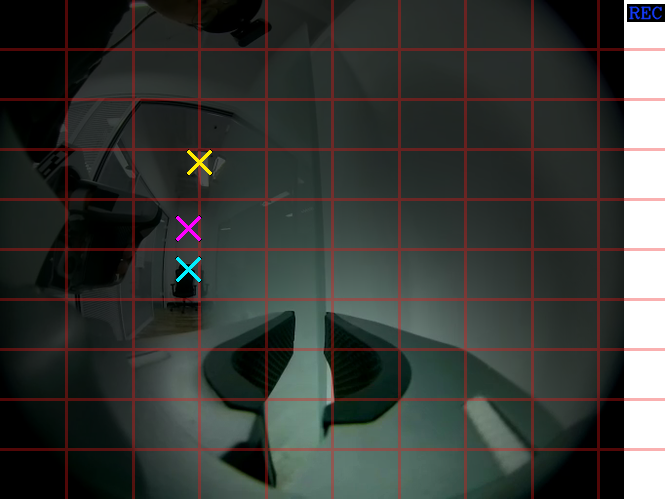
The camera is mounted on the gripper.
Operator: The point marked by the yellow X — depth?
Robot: 6.5 feet
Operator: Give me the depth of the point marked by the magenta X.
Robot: 10.8 feet
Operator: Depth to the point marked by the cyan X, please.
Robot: 9.6 feet
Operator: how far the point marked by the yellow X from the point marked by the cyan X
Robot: 8.1 feet
